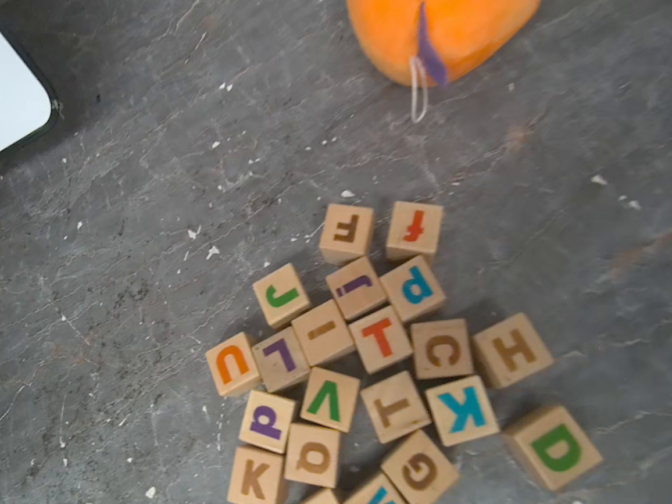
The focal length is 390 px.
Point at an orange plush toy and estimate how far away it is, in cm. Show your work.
Position in the image: (436, 6)
Opposite edges: (350, 19), (528, 19)
Size in the image = 528 - 350 = 178 px
Actual size: about 10.8 cm
Distance = focal length * actual size / size in the image = 390 * 10.8 / 178 = 23.7 cm
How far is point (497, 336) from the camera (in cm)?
21.7
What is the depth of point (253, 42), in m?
0.345
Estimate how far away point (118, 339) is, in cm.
30.7
